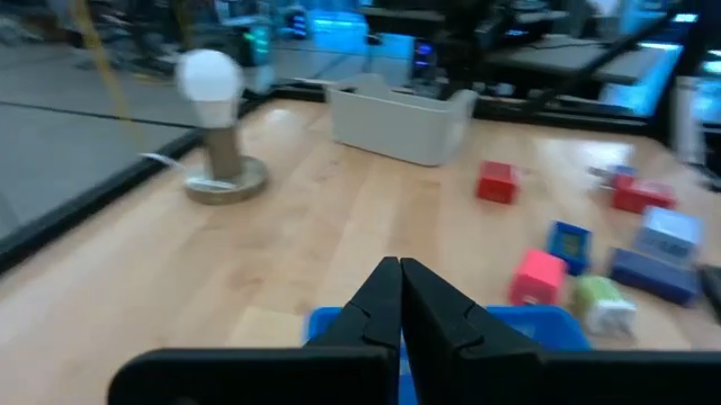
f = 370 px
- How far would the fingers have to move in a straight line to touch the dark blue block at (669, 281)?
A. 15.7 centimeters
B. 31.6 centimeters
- B
